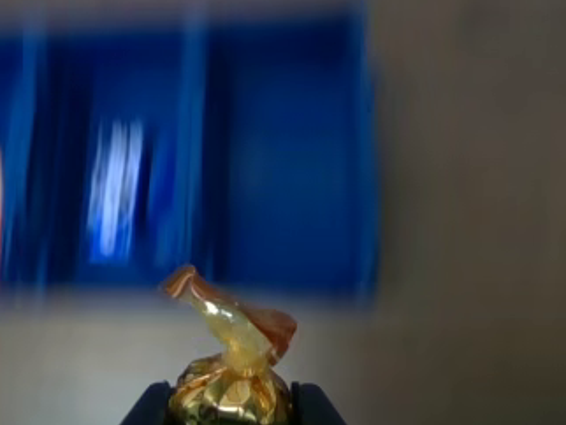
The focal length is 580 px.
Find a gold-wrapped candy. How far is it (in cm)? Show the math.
Position in the image: (231, 403)
Edges: (172, 394), (286, 389)
Span in the image = sqrt((286 - 172)^2 + (394 - 389)^2) = 114 px
Real span: about 1.7 cm
Depth = focal length * real span / span in the image = 580 * 1.7 / 114 = 8.6 cm
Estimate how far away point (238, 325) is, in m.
0.090
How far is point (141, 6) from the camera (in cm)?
43.7
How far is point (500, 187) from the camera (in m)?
0.371
